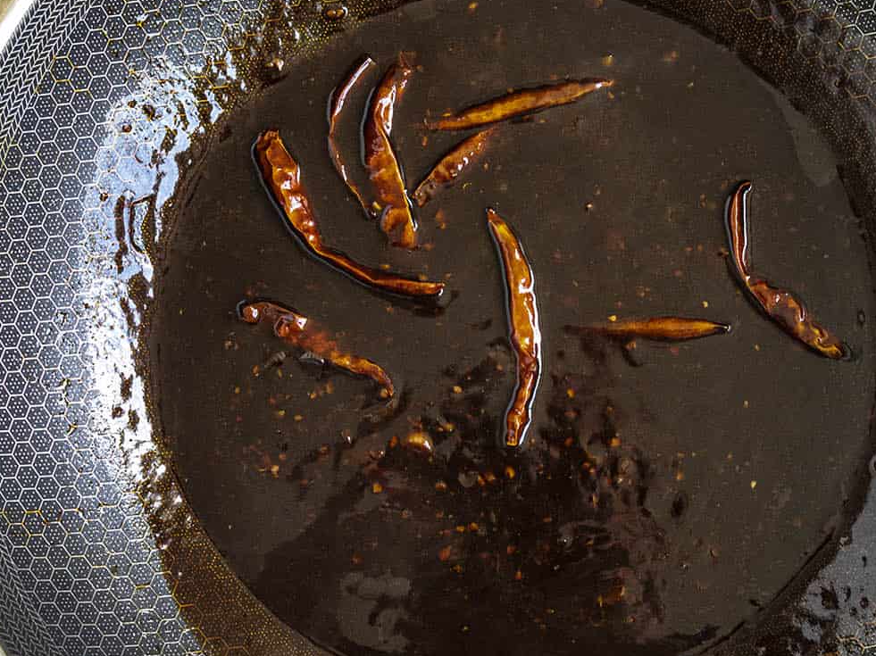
Give me the range from the camera to the whole dried chili at (519,328). Answer in a sentence. Seen from the camera, the whole dried chili at (519,328) lies at a depth of 16.1 inches.
In the actual world, pixel (782,393) is how far from the whole dried chili at (519,328)? Answer in a sentence. The estimated distance from the whole dried chili at (519,328) to pixel (782,393) is 3.2 inches.
Find the distance between pixel (727,537) and the camera. Tell me briefly. Pixel (727,537) has a depth from the camera of 16.4 inches.
